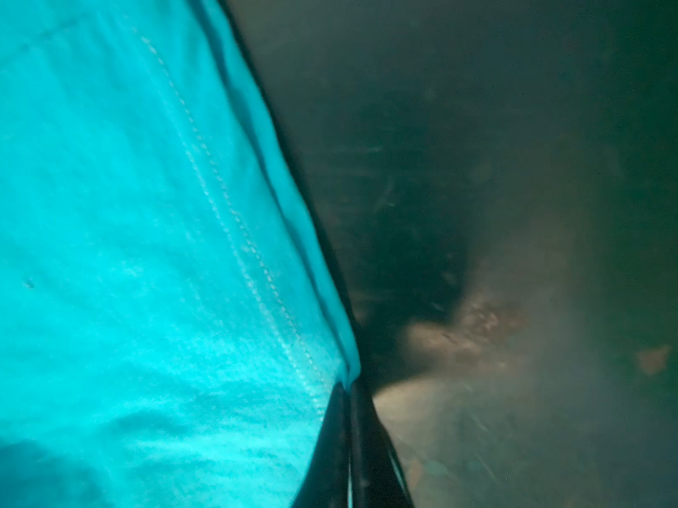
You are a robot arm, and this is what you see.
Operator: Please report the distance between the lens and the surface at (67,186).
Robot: approx. 3.1 in
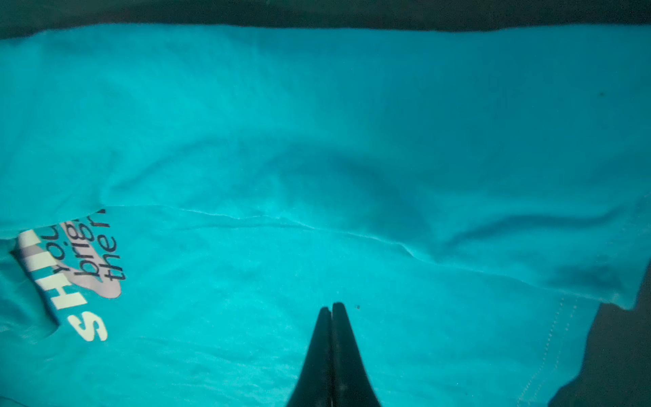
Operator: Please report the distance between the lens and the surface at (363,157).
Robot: approx. 4.3 in
